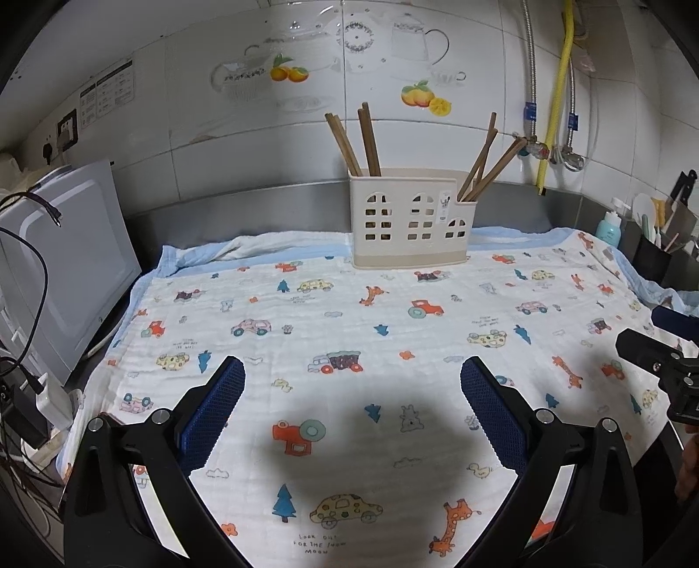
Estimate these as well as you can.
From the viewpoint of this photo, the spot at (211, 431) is 7.3 cm away.
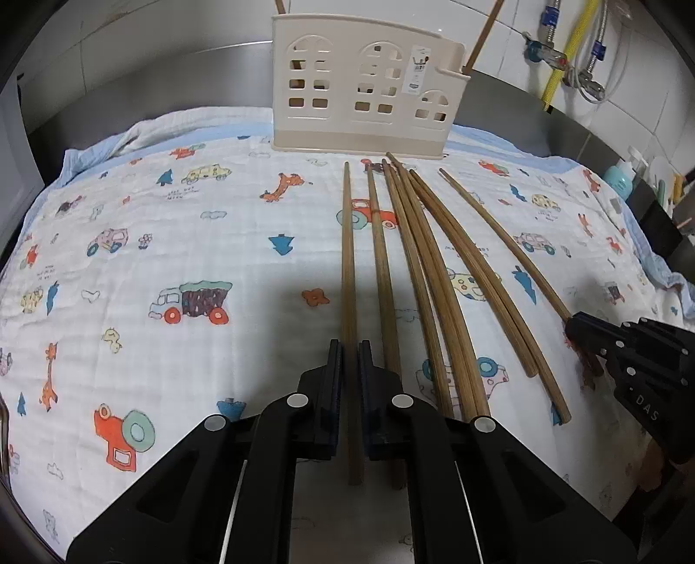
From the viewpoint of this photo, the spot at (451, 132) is 33.5 cm away.
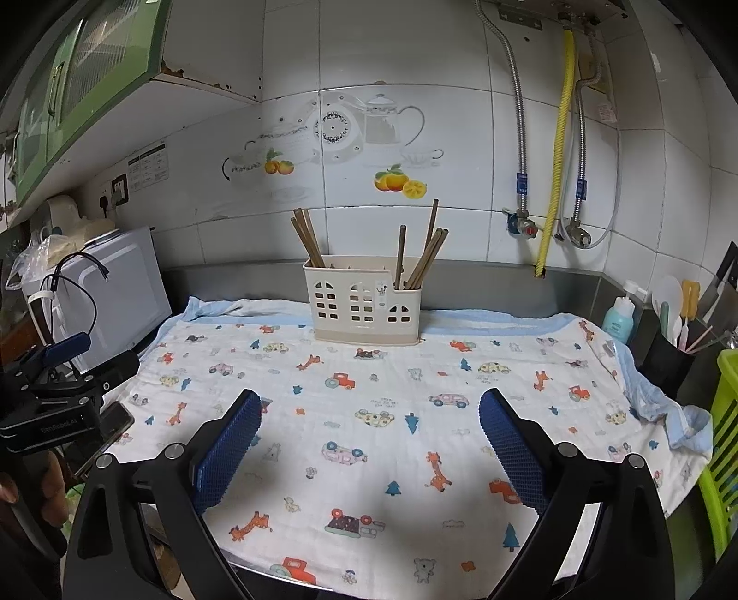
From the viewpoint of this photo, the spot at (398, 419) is 35.2 cm away.
